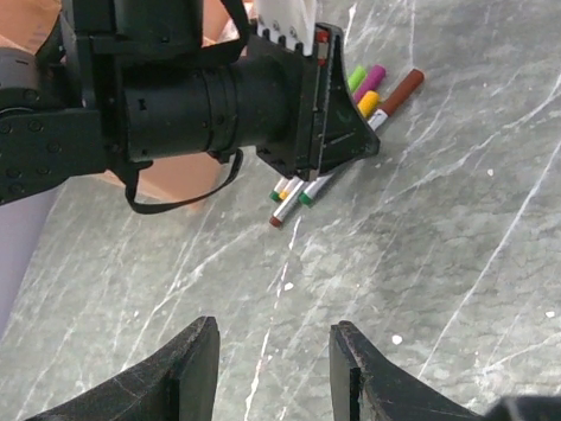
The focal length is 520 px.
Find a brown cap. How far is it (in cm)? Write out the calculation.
Position in the image: (412, 81)
Edge pixels: (384, 111), (421, 71)
Span in the image = sqrt((421 - 384)**2 + (111 - 71)**2) = 54 px
Real span ~ 4.2 cm
Distance = focal length * real span / span in the image = 520 * 4.2 / 54 = 40.4 cm
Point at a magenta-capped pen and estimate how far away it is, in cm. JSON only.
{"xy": [377, 74], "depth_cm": 43.9}
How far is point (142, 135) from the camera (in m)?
0.28
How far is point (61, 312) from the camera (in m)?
0.65
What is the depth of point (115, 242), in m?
0.63
